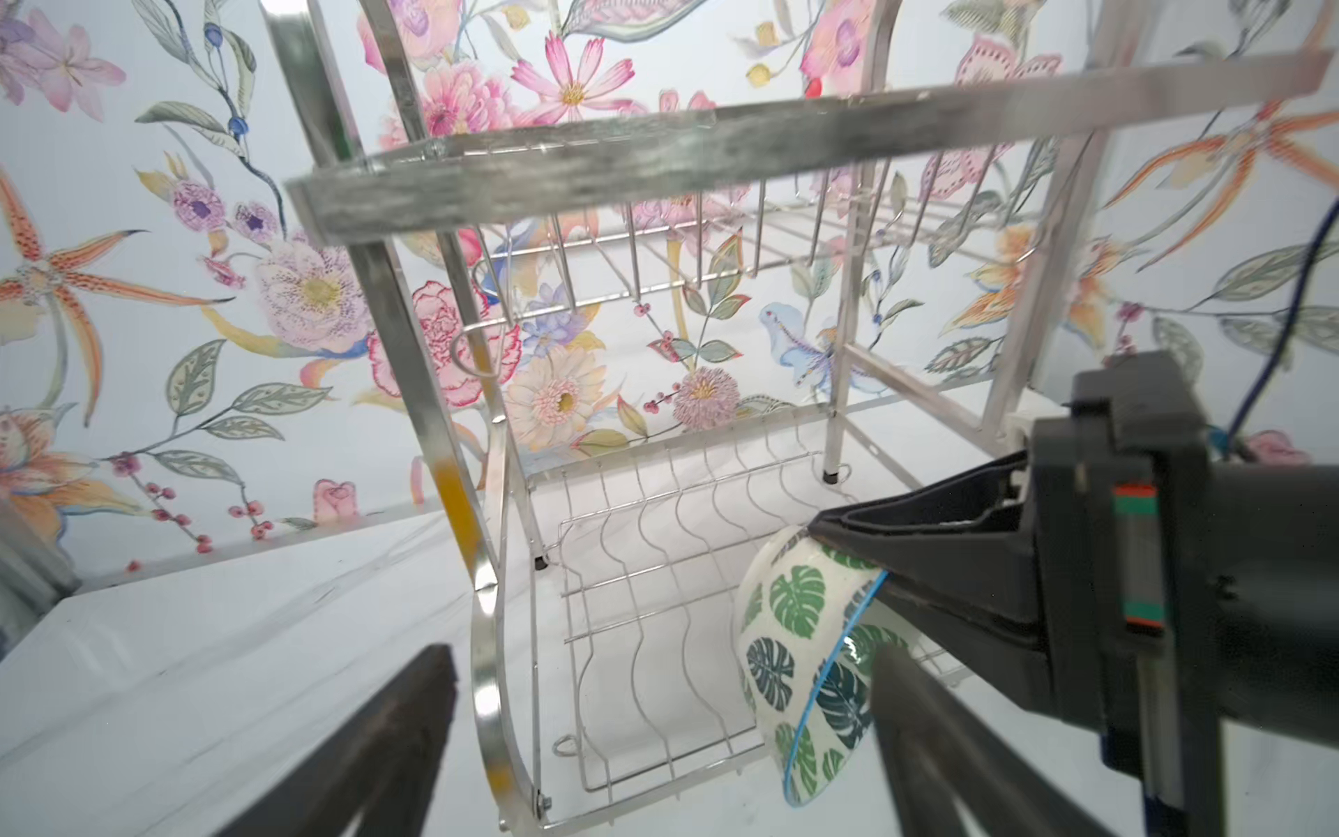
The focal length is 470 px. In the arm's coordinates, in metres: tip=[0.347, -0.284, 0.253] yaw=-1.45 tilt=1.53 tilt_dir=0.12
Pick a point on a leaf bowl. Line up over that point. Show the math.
Leaf bowl: at (790, 637)
Spot straight below the gripper: below the picture
Error right in the picture ≈ 0.043 m
Error up in the picture ≈ 0.046 m
Picture right, in the arm's axes = (cos(yaw), sin(yaw)) = (cos(-1.45), sin(-1.45)) = (0.121, -0.993)
Picture up, in the arm's axes = (-sin(yaw), cos(yaw)) = (0.993, 0.121)
Move = error right * picture right + error up * picture up = 0.043 * (0.121, -0.993) + 0.046 * (0.993, 0.121) = (0.051, -0.037) m
Goal = tip + move = (0.347, -0.284) + (0.051, -0.037) = (0.398, -0.321) m
Distance to move = sqrt(0.051^2 + (-0.037)^2) = 0.063 m
Lined up to begin with (within 0.02 m)? 0.063 >= 0.02, so no
